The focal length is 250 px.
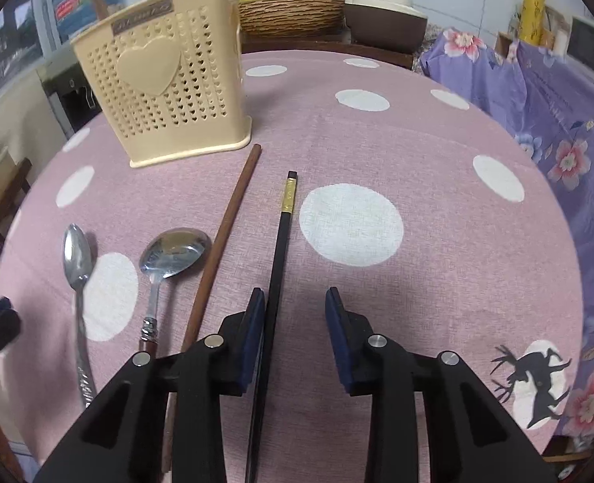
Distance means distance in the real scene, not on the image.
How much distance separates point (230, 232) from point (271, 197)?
0.039 metres

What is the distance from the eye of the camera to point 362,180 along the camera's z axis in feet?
0.590

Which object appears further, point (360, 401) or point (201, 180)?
point (201, 180)

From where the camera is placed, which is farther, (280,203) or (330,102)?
(330,102)

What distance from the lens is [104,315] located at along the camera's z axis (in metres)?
0.121

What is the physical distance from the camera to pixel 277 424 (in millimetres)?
94

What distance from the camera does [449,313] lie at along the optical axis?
0.120 metres

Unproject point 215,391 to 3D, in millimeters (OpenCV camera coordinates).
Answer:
(-24, 45, 61)

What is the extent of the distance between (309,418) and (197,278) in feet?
0.327

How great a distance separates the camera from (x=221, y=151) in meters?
0.207

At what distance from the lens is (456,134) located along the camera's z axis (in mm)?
226

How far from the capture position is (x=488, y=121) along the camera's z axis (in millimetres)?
259

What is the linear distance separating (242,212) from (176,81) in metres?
0.118

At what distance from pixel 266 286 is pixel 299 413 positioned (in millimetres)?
71

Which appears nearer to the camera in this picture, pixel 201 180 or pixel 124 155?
pixel 201 180

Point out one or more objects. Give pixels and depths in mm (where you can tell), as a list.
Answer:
- black gold-banded chopstick [280, 250]: 145 mm
- cream perforated utensil holder [166, 90]: 147 mm
- brown chopstick [224, 230]: 153 mm
- wooden-handled spoon [172, 250]: 134 mm
- purple floral cloth [554, 106]
- woven basket [290, 14]

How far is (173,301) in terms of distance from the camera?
13.0 cm

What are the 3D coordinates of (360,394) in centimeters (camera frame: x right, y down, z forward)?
(2.0, 5.0, 6.7)
